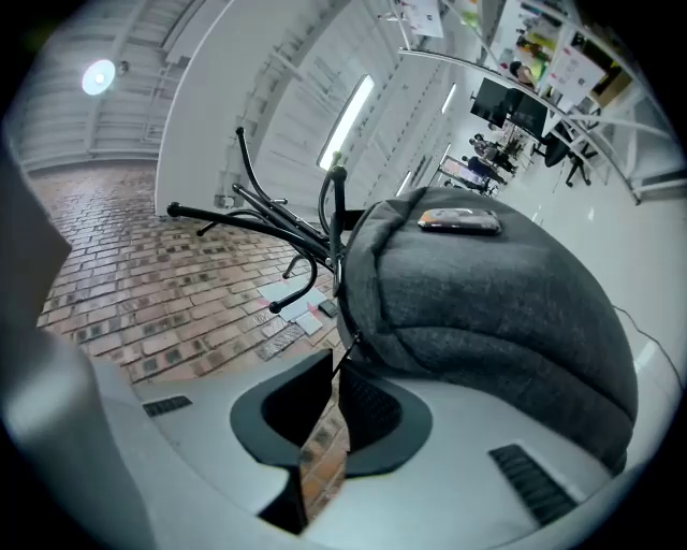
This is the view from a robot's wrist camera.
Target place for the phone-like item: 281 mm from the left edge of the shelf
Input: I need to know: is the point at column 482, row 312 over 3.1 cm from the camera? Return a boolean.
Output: true
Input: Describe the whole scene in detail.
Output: A fisheye view from a gripper shows a rounded dark grey fabric object with a small phone-like item lying on it, next to a black metal stand with curved arms. Beside them is a brick-patterned surface with some papers on it. In the background is a bright white room with ceiling lights, desks, monitors and several people.
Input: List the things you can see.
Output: Grey padded object, phone-like item, black hooked stand, papers, brick-patterned surface, lights, monitors, office chair, people, gripper
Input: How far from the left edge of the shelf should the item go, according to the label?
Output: The label says it should go 281 mm from the left edge of the shelf.
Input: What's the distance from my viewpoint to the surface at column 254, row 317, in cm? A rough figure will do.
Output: approximately 57 cm
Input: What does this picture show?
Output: It shows a gripper's wide-angle view of a grey cushioned object and a black rack with curved hooks, in a bright workspace with people in the background.
